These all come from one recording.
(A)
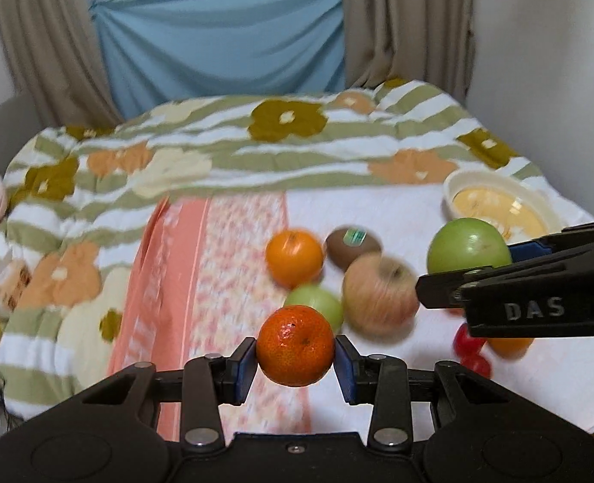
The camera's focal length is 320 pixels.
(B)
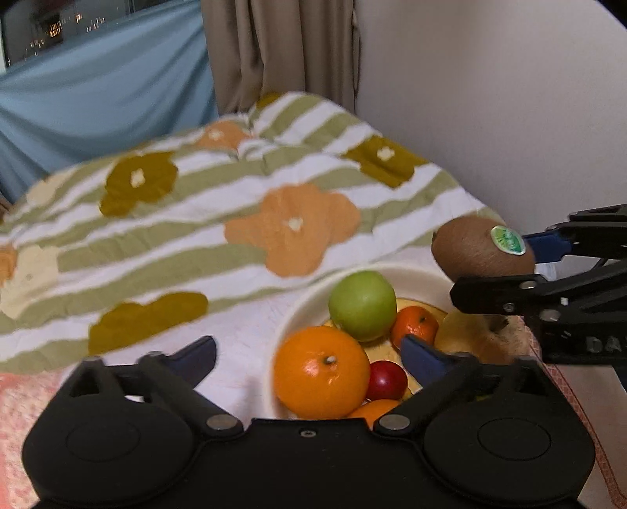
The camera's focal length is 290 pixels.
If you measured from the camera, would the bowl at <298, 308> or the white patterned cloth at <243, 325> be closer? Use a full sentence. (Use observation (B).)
Comparing the bowl at <298, 308> and the white patterned cloth at <243, 325>, the smaller distance from the camera belongs to the bowl.
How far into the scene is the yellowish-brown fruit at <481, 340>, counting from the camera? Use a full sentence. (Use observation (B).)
Relative to the camera, the yellowish-brown fruit at <481, 340> sits at a depth of 16.0 cm.
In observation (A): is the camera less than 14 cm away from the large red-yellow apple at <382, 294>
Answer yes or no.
No
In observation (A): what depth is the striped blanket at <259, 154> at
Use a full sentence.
The striped blanket at <259, 154> has a depth from the camera of 89.4 cm.
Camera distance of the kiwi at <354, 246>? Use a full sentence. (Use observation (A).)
The depth of the kiwi at <354, 246> is 32.8 cm.
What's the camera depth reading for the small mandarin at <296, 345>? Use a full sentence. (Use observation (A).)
The small mandarin at <296, 345> has a depth from the camera of 13.1 cm.
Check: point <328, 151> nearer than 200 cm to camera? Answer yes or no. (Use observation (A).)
Yes
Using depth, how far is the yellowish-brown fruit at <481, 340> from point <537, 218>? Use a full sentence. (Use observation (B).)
The segment joining the yellowish-brown fruit at <481, 340> and point <537, 218> has a length of 77.5 cm.
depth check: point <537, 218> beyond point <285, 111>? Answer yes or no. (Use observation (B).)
No
